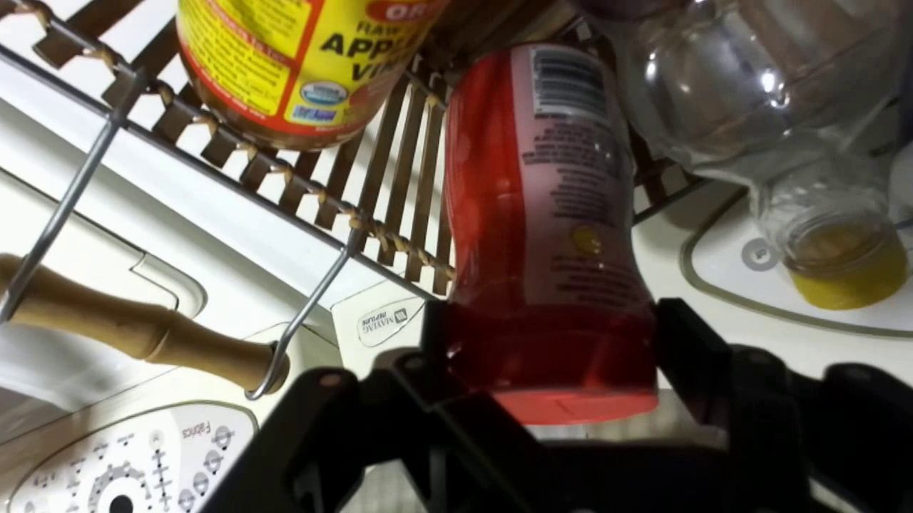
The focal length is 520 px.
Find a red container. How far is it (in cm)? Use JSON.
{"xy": [542, 214], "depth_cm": 15.2}
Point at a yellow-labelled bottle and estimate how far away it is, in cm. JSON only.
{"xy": [307, 64], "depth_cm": 13.8}
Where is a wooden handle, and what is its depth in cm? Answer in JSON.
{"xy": [152, 333], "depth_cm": 19.0}
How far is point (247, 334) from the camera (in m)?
0.44
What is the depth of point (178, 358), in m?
0.20
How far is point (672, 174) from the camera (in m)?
0.22
